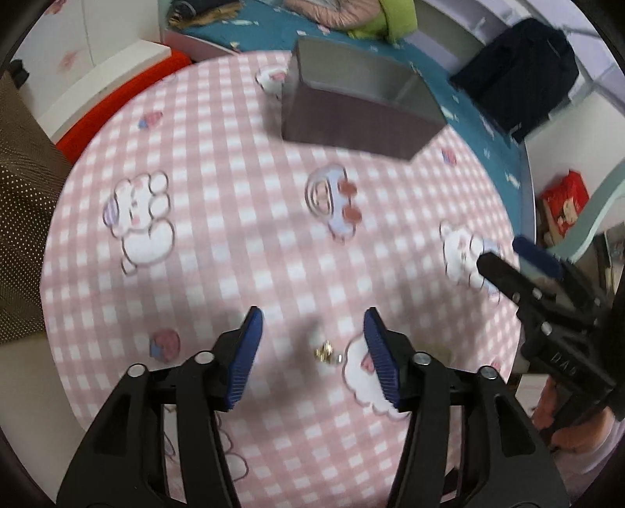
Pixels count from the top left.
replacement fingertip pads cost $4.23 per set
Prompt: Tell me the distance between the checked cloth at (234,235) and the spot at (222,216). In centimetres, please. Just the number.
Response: 1.8

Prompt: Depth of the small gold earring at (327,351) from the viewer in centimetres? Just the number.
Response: 15.9

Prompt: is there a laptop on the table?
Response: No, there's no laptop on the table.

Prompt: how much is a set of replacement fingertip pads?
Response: A set costs $4.23.

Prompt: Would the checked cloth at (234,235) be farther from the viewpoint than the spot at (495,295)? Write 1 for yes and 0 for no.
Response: 0

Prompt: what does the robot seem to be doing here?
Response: Picking up a small gold item

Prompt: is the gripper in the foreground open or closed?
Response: It's open, with its blue-tipped fingers apart.

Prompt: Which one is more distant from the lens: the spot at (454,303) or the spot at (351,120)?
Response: spot at (454,303)

